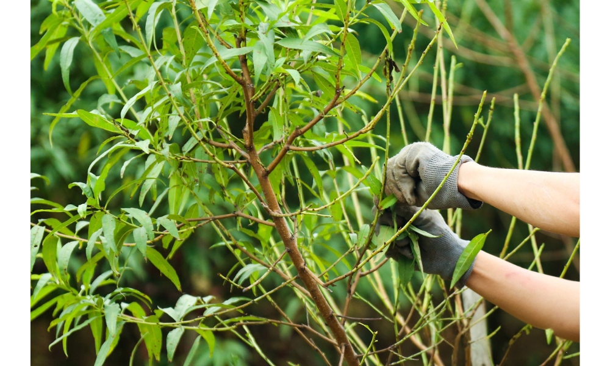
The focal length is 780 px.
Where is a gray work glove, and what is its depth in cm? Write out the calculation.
Location: (429, 246)
Opposite edges: (373, 208), (470, 274)
Size in the image = √((470 − 373)² + (274 − 208)²) = 117 px
Real size ≈ 16.7 cm
Distance from the camera = focal length × real size / size in the image = 780 × 16.7 / 117 = 111.3 cm
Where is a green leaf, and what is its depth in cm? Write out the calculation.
Location: (68, 106)
Opposite edges: (49, 141), (94, 75)
Size in the image = √((94 − 49)² + (141 − 75)²) = 80 px
Real size ≈ 11.0 cm
Distance from the camera = focal length × real size / size in the image = 780 × 11.0 / 80 = 107.2 cm
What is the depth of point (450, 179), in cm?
101.4
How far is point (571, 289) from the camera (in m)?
1.06
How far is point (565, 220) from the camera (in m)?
0.96
